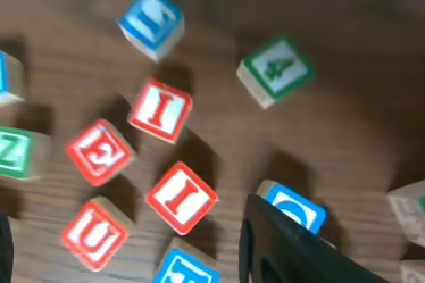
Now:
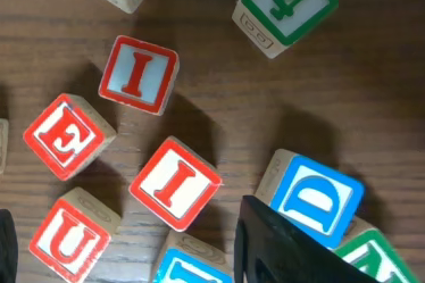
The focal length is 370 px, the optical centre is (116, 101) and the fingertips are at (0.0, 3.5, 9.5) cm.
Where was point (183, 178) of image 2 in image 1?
[188, 193]
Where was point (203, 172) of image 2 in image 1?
[205, 190]
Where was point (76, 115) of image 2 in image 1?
[109, 136]
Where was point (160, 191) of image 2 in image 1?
[170, 202]
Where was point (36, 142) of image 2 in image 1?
[76, 154]
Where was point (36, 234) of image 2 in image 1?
[68, 227]
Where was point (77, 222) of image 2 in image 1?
[102, 220]
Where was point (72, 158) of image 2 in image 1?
[103, 169]
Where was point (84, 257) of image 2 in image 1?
[105, 249]
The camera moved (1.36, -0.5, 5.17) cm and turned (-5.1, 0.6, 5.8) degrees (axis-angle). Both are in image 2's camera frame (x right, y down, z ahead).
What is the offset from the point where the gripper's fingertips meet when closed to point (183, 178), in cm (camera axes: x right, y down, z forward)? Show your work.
Same point in image 1: (188, 193)
Lens distortion: small
Without the rotation = (188, 193) rotated by (5.1, -0.6, -5.8) degrees = (190, 151)
Disparity in y = 151 - 178 = -27 px
Pixels from centre = 151 - 101 = 50 px
Depth = (focal length × move down - pixels from centre × move ahead) / disparity = (370 × (-0.5) - 50 × 5.17) / (-27) = (-185 - 258.5) / (-27) = -443.5 / (-27) = 16.4 cm
Right of the camera = (x - centre x) × depth / focal length = (183 - 116) × 16.4 / 370 = 3.0 cm
Down from the camera = (y - centre y) × depth / focal length = (178 - 101) × 16.4 / 370 = 3.4 cm
From the fingertips = (right, down, depth) - fingertips = (3.0, 3.4, 16.4) - (0.0, 3.5, 9.5) = (3.0, -0.1, 6.9) cm
If I closed now, would that point be between the fingertips? no
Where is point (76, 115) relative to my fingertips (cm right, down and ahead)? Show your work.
Same point in image 1: (109, 136)
Lens distortion: small
Without the rotation = (109, 136) rotated by (5.1, -0.6, -5.8) degrees = (107, 104)
Disparity in x = 107 - 76 = 31 px
Pixels from centre = 107 - 116 = -9 px
Depth = (focal length × move right - pixels from centre × move ahead) / disparity = (370 × 1.36 - (-9) × 5.17) / 31 = (503.2 - (-46.53)) / 31 = 549.73 / 31 = 17.7 cm
Right of the camera = (x - centre x) × depth / focal length = (76 - 116) × 17.7 / 370 = -1.9 cm
Down from the camera = (y - centre y) × depth / focal length = (115 - 101) × 17.7 / 370 = 0.7 cm
From the fingertips = (right, down, depth) - fingertips = (-1.9, 0.7, 17.7) - (0.0, 3.5, 9.5) = (-1.9, -2.8, 8.2) cm
If I closed now, would that point be between the fingertips? no
